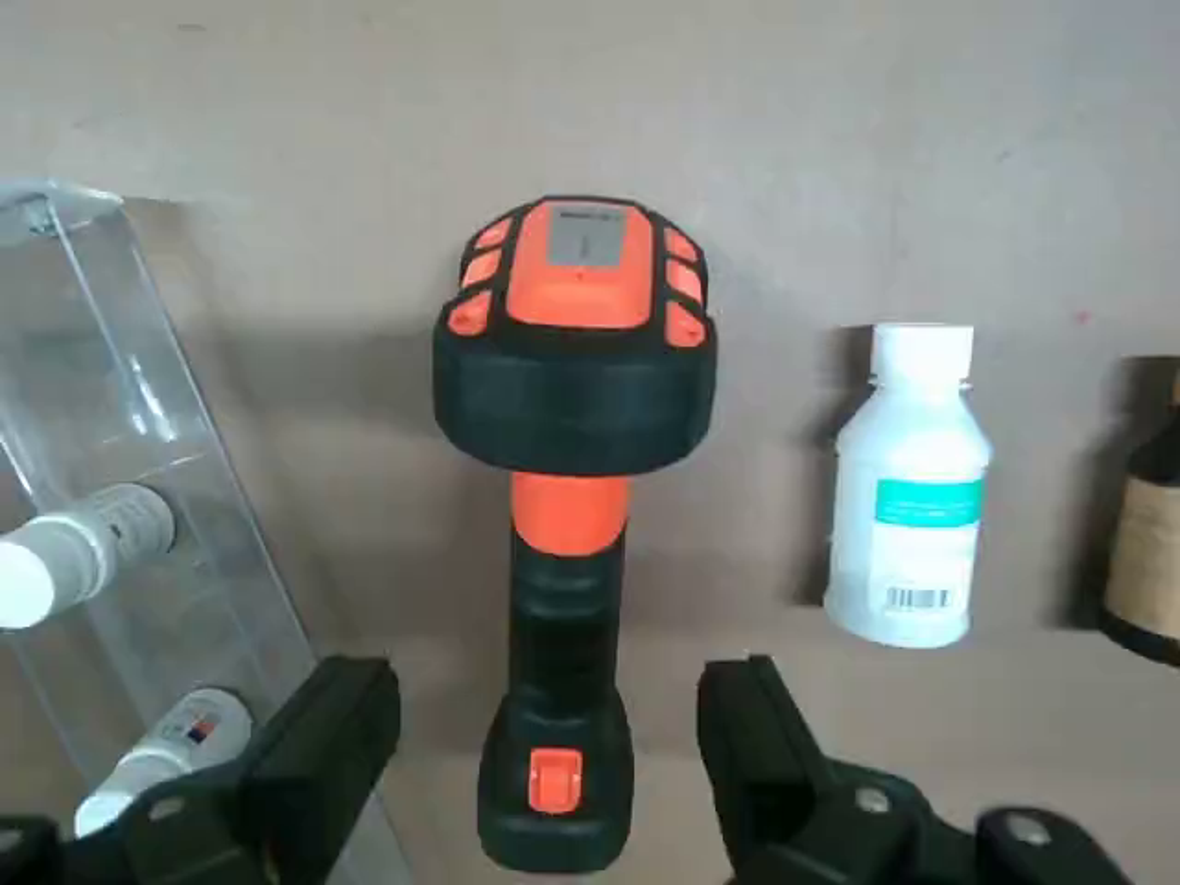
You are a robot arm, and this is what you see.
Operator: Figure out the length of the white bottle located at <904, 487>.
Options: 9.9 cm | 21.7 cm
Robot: 9.9 cm
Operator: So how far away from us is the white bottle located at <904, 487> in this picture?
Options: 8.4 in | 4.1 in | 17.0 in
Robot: 8.4 in
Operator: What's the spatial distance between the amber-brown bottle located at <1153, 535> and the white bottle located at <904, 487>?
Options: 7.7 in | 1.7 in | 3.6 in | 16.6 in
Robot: 3.6 in
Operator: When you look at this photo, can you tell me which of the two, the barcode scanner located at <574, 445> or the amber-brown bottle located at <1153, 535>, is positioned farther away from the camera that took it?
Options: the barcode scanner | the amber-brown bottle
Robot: the amber-brown bottle
